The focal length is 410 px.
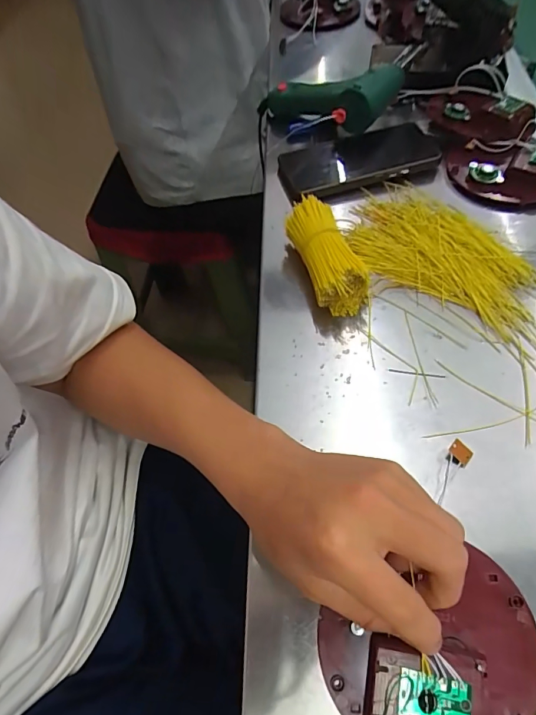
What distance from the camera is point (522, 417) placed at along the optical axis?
0.286 metres

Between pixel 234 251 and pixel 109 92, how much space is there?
31.4cm

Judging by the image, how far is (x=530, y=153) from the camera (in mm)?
422

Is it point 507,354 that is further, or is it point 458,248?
point 458,248

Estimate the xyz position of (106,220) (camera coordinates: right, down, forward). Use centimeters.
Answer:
(-33.4, -27.7, 96.1)

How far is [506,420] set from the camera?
0.938 feet

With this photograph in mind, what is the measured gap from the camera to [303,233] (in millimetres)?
387

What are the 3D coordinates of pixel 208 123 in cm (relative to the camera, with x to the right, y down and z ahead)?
(-9.3, -38.5, 77.6)

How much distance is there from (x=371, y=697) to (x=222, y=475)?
5.84 inches

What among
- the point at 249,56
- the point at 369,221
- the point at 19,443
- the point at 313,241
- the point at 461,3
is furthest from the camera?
the point at 249,56

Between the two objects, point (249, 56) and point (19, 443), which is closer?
point (19, 443)

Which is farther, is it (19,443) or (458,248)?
(458,248)

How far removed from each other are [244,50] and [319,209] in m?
0.498

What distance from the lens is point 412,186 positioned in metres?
0.458

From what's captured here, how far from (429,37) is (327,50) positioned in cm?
23.0

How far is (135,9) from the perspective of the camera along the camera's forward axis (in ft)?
2.270

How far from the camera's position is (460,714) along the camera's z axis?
0.562 ft

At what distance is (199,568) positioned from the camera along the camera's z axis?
366 mm

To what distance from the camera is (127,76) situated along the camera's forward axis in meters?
0.749

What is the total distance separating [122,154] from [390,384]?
745mm

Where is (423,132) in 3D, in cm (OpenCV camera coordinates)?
(18.5, -25.4, 50.8)

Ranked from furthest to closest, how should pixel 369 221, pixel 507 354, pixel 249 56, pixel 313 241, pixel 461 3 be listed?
pixel 249 56 > pixel 461 3 > pixel 369 221 > pixel 313 241 > pixel 507 354

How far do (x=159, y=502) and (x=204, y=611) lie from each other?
10.8cm
